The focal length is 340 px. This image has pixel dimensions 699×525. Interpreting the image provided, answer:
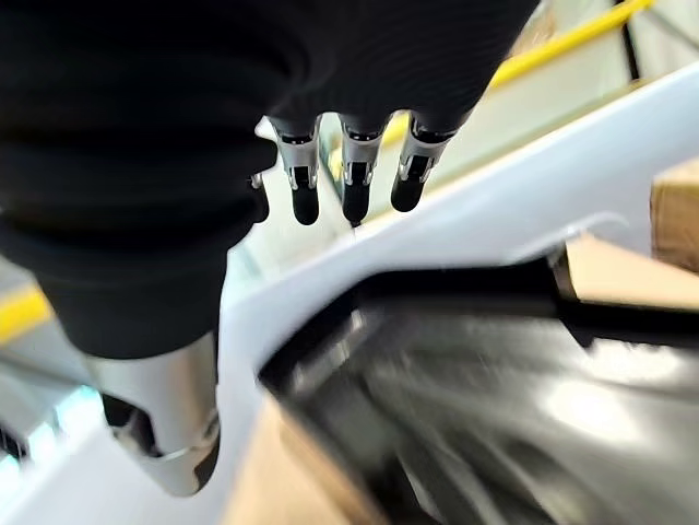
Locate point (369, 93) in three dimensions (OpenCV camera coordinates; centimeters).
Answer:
(0.8, -4.1, 7.7)

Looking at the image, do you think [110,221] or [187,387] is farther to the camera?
[187,387]

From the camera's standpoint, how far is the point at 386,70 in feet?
0.230

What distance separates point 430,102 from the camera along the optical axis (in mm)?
85

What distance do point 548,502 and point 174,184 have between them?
0.215 meters

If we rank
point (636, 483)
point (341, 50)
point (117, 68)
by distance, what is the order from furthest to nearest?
1. point (636, 483)
2. point (341, 50)
3. point (117, 68)

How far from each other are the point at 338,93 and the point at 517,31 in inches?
1.44

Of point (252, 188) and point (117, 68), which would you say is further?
point (252, 188)

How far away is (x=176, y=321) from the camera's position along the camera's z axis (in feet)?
0.206

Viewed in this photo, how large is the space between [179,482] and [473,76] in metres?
0.118

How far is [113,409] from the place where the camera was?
0.072 metres

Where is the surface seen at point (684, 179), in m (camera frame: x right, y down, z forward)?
(0.235, -0.066, 0.228)

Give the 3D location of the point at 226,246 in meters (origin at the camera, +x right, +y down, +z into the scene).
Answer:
(-0.019, -0.006, 0.060)

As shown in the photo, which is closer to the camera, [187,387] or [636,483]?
[187,387]

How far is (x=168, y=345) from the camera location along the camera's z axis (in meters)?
0.065

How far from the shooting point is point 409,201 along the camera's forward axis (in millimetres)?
183

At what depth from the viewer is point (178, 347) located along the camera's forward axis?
66mm

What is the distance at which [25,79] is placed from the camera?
37 mm

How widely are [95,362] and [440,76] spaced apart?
9.0 centimetres

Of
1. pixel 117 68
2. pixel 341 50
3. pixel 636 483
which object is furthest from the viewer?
pixel 636 483

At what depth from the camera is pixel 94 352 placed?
63 mm

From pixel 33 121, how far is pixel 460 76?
0.076 meters

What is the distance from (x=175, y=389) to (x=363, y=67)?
75mm
